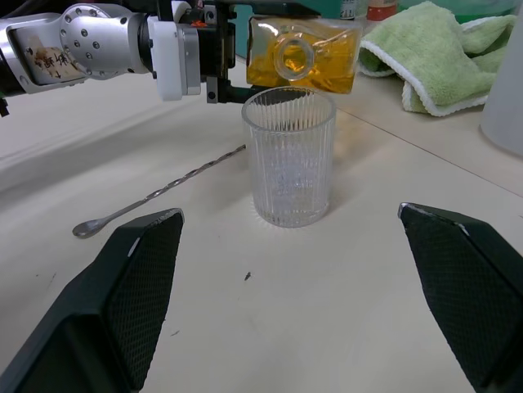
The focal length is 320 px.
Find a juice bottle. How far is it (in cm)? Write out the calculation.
Location: (309, 52)
Opposite edges: (248, 48), (356, 58)
Apparent span = sqrt((356 - 248)^2 + (58 - 48)^2) = 108 px
Real span ≈ 8.2 cm
Distance = focal length * real span / apparent span = 320 * 8.2 / 108 = 24.3 cm
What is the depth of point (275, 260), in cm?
24.5
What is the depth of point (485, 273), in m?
0.066
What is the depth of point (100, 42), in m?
0.254
